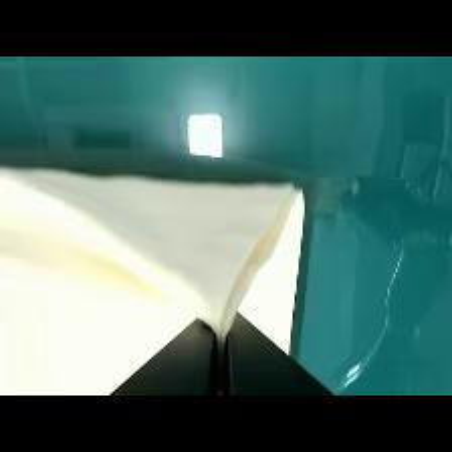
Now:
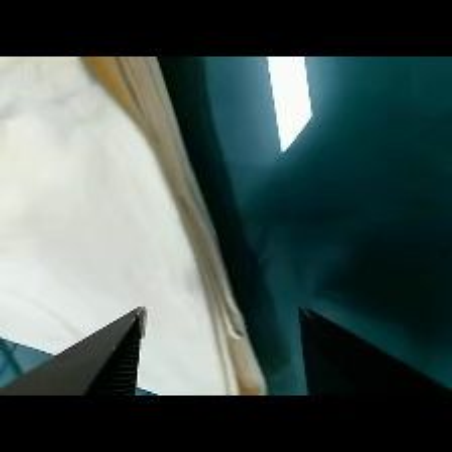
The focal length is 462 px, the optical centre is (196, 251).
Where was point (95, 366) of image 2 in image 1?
on the gripper
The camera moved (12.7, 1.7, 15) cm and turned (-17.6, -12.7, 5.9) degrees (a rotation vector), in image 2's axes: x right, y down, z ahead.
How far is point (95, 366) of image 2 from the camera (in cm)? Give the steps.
Same point in image 1: it moves with the camera, so can't triangulate
Depth ≈ 11.9 cm
